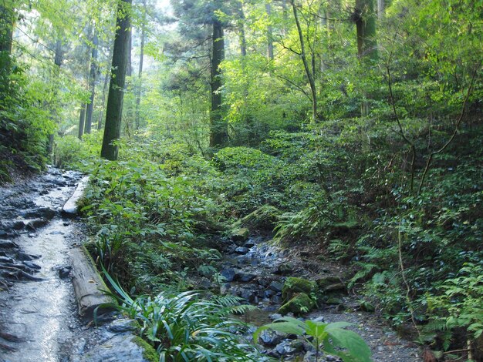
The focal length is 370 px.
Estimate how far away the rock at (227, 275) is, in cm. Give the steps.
Opposite edges: (220, 273), (235, 273)
True span ~ 31.9 cm
Span in pixels = 235 - 220 = 15 px
Depth = focal length * true span / span in pixels = 370 * 31.9 / 15 = 786.9 cm
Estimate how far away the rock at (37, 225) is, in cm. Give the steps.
Opposite edges: (25, 225), (47, 222)
True span ~ 39.0 cm
Span in pixels = sqrt((47 - 25)**2 + (225 - 222)**2) = 22 px
Depth = focal length * true span / span in pixels = 370 * 39.0 / 22 = 655.9 cm
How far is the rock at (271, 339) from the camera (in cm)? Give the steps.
Opposite edges: (258, 338), (284, 338)
True span ~ 36.6 cm
Span in pixels = 284 - 258 = 26 px
Depth = focal length * true span / span in pixels = 370 * 36.6 / 26 = 520.8 cm
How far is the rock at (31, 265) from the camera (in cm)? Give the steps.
Opposite edges: (22, 261), (40, 268)
True span ~ 24.9 cm
Span in pixels = sqrt((40 - 22)**2 + (268 - 261)**2) = 19 px
Depth = focal length * true span / span in pixels = 370 * 24.9 / 19 = 484.9 cm
